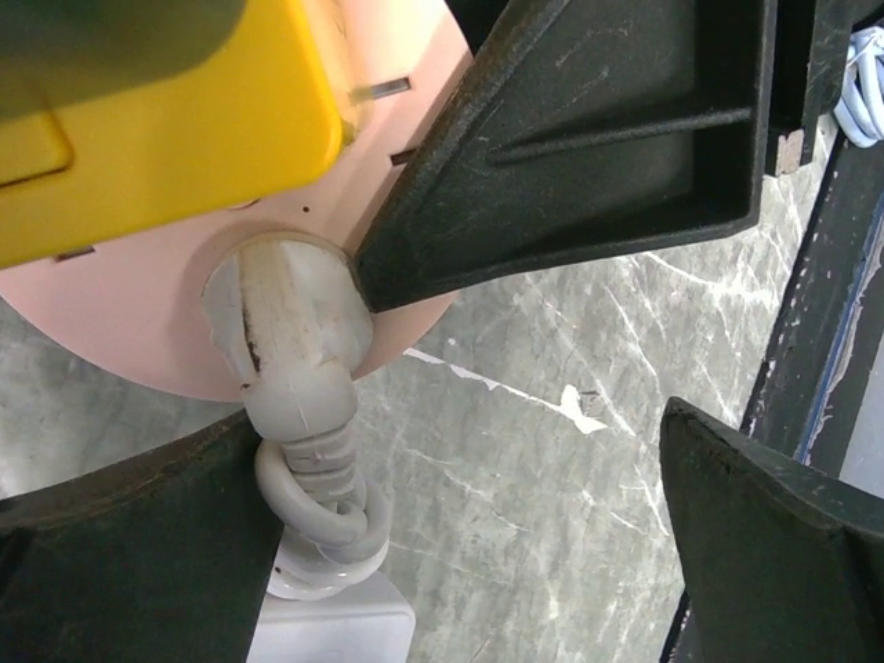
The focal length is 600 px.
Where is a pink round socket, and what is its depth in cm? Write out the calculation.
Position in the image: (109, 297)
Opposite edges: (86, 358), (469, 61)
Apparent size = sqrt((469 - 86)**2 + (358 - 61)**2) = 485 px
Physical size ~ 9.0 cm
Distance from the camera = focal length * physical size / apparent size = 600 * 9.0 / 485 = 11.1 cm
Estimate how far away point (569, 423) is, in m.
0.255
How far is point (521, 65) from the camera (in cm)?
10.2
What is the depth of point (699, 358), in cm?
30.1
